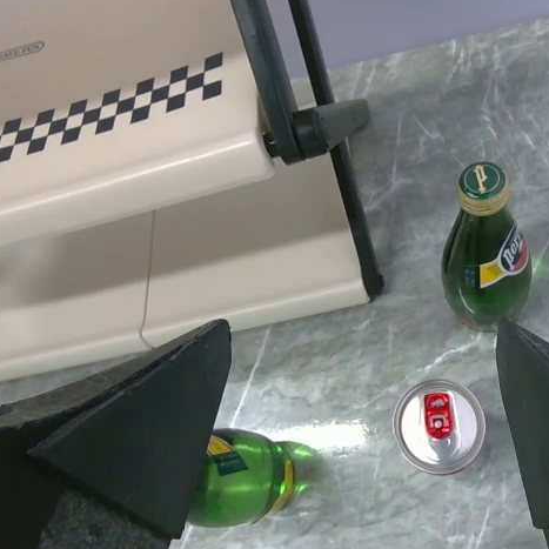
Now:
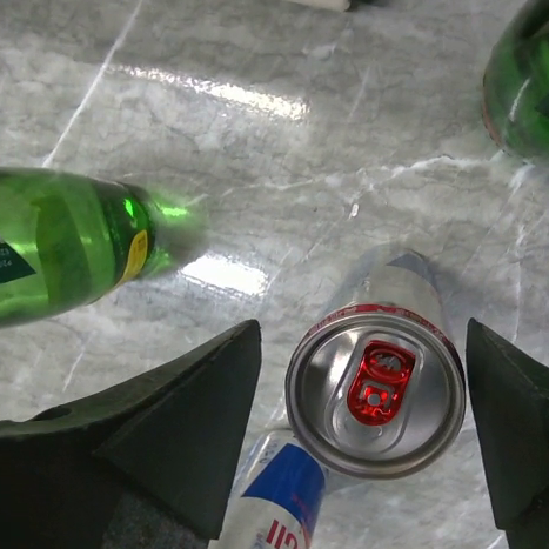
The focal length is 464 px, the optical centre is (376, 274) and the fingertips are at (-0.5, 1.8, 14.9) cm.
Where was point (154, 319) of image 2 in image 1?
[304, 533]
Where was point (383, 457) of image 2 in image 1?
[457, 458]
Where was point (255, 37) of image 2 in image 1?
[327, 332]
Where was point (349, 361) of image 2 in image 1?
[420, 414]
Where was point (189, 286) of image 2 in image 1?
[323, 496]
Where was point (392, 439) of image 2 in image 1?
[456, 444]
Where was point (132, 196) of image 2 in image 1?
[277, 445]
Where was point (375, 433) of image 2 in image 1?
[447, 443]
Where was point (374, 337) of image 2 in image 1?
[427, 393]
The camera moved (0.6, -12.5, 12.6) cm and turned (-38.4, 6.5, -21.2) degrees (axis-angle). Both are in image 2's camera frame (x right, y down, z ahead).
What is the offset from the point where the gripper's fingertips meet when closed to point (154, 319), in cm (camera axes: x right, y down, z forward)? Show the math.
Same point in image 1: (304, 533)
Lens distortion: small
Corrected for the turn = (304, 533) rotated by (38.4, -6.5, 21.2) degrees = (231, 158)
Shift in y = 158 - 319 = -161 px
Pixels from centre = 158 - 274 = -116 px
Depth = (focal length × move down - pixels from centre × move ahead) / shift = (464 × (-12.5) - (-116) × 12.6) / (-161) = (-5800 - (-1461.6)) / (-161) = -4338.4 / (-161) = 26.9 cm
Right of the camera = (x - centre x) × depth / focal length = (154 - 376) × 26.9 / 464 = -12.9 cm
Down from the camera = (y - centre y) × depth / focal length = (319 - 274) × 26.9 / 464 = 2.6 cm
Offset = (right, down, depth) - fingertips = (-12.9, 2.6, 26.9) - (-0.5, 1.8, 14.9) = (-12.4, 0.8, 12.0) cm
If I closed now, would that point be between the fingertips? no
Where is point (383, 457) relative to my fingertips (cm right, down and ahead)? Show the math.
Same point in image 1: (457, 458)
Lens distortion: small
Corrected for the turn = (457, 458) rotated by (38.4, -6.5, 21.2) degrees = (390, 147)
Shift in y = 147 - 457 = -310 px
Pixels from centre = 147 - 274 = -127 px
Depth = (focal length × move down - pixels from centre × move ahead) / shift = (464 × (-12.5) - (-127) × 12.6) / (-310) = (-5800 - (-1600.2)) / (-310) = -4199.8 / (-310) = 13.5 cm
Right of the camera = (x - centre x) × depth / focal length = (383 - 376) × 13.5 / 464 = 0.2 cm
Down from the camera = (y - centre y) × depth / focal length = (457 - 274) × 13.5 / 464 = 5.3 cm
Offset = (right, down, depth) - fingertips = (0.2, 5.3, 13.5) - (-0.5, 1.8, 14.9) = (0.7, 3.5, -1.4) cm
If I closed now, would that point be between the fingertips? maybe
